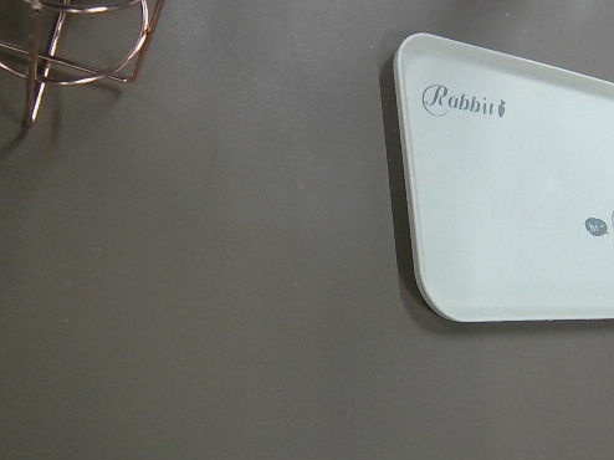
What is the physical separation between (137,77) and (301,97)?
111mm

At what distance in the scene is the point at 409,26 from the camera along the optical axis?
1.489 feet

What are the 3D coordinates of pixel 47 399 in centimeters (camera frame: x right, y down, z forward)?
(-12.5, 8.2, 28.4)

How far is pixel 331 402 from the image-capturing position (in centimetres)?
34.8

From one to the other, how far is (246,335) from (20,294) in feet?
0.39

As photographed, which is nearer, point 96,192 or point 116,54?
point 96,192

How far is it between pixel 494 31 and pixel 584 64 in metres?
0.12

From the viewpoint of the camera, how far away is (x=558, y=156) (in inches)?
19.44

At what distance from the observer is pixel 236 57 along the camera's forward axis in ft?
1.24

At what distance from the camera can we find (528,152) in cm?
47.8

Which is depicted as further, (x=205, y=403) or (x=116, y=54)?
(x=116, y=54)

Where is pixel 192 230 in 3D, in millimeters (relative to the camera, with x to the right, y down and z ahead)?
(-66, 0, 335)

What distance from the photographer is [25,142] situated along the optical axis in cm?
30.7

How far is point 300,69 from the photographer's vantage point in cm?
39.7

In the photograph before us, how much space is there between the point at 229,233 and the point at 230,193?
2.5 centimetres

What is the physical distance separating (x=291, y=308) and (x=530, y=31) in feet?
1.17

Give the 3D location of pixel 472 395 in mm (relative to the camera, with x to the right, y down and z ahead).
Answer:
(113, 113, 395)

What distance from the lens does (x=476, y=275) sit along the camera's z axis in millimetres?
420

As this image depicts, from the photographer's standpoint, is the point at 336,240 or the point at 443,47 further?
the point at 443,47

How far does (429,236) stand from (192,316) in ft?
0.58

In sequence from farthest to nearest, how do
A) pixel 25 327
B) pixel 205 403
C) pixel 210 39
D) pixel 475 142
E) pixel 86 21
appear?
pixel 475 142
pixel 210 39
pixel 86 21
pixel 205 403
pixel 25 327

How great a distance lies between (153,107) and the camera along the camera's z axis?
0.34 m

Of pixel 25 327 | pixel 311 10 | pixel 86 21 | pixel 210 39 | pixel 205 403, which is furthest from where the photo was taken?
pixel 311 10
